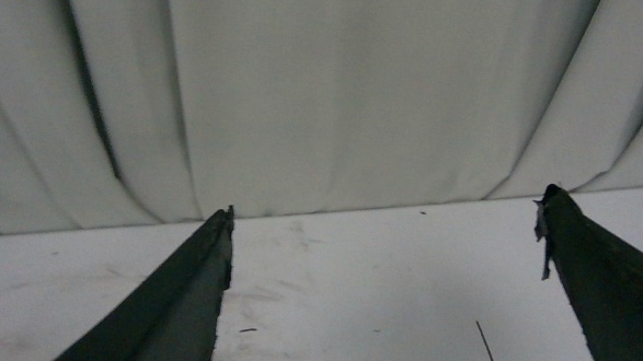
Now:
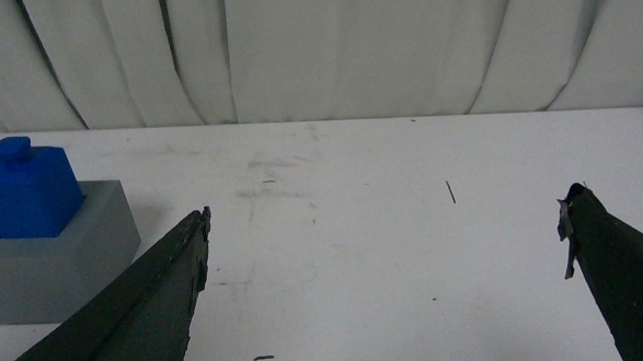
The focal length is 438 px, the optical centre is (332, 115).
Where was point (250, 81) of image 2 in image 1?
[218, 180]
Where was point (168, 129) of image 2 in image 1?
[110, 234]
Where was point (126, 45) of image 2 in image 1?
[41, 149]
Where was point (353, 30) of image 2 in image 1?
[356, 122]
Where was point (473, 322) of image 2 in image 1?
out of view
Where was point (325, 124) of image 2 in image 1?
[315, 220]
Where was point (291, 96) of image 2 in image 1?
[272, 193]
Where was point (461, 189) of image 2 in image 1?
[498, 336]
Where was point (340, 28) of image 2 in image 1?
[339, 122]
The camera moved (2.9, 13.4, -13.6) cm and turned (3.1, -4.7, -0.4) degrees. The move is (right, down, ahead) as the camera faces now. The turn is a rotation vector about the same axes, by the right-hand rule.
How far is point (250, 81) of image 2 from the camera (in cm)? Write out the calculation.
Match in image 1: (218, 180)
Lens distortion: small
Without the rotation = (218, 180) rotated by (-3.1, 4.7, 0.4) degrees = (254, 202)
Shift in y = 202 - 81 = 121 px
Pixels from centre = 202 - 115 = 87 px
Depth = (focal length * move down - pixels from centre * move ahead) / shift = (438 * 13.4 - 87 * (-13.6)) / 121 = (5869.2 - (-1183.2)) / 121 = 7052.4 / 121 = 58.3 cm
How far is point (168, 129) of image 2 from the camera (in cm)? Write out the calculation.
Match in image 1: (110, 234)
Lens distortion: small
Without the rotation = (110, 234) rotated by (-3.1, 4.7, 0.4) degrees = (149, 253)
Shift in y = 253 - 129 = 124 px
Pixels from centre = 253 - 115 = 138 px
Depth = (focal length * move down - pixels from centre * move ahead) / shift = (438 * 13.4 - 138 * (-13.6)) / 124 = (5869.2 - (-1876.8)) / 124 = 7746 / 124 = 62.5 cm
